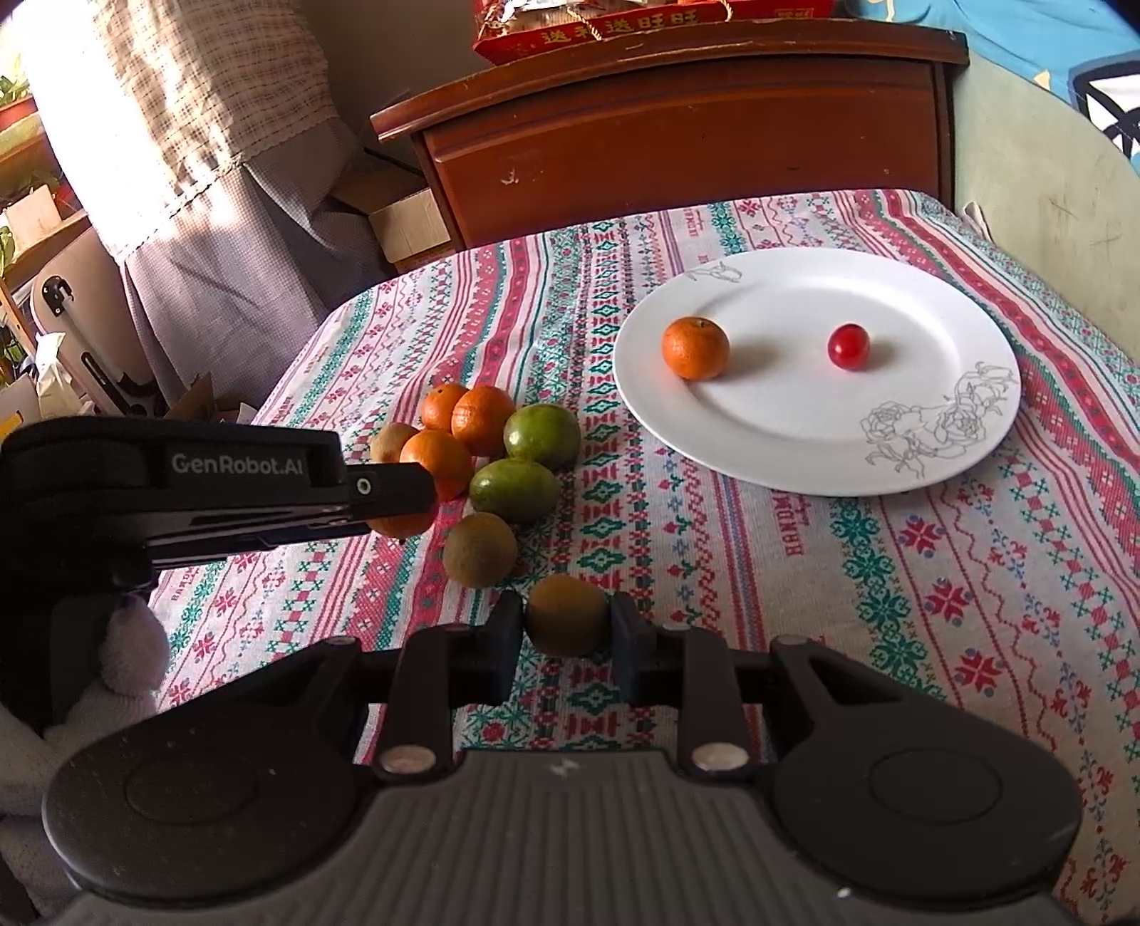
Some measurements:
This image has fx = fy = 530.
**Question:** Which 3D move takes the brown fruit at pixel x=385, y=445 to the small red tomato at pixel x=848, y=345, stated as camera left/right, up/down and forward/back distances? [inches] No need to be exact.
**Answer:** 8 in right, then 2 in up, then 2 in back

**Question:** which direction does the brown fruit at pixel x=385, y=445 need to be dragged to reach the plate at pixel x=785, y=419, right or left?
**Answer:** right

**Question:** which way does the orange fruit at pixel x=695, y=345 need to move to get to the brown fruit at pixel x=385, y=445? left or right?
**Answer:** left

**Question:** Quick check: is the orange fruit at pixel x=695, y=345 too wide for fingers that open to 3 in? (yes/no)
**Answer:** no

